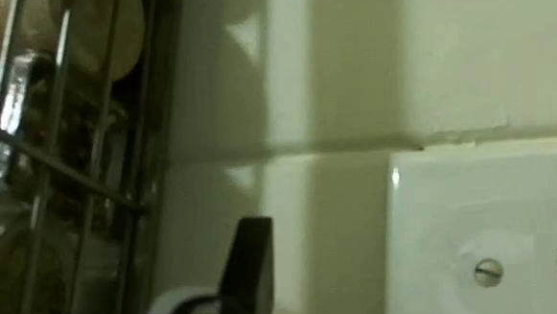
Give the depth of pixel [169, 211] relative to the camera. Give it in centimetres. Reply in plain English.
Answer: 21.7 centimetres from the camera.
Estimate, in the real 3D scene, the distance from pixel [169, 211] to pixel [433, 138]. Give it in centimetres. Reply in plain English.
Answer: approx 8.3 centimetres
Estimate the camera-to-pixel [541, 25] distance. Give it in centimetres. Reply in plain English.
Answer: It's about 19.6 centimetres away.
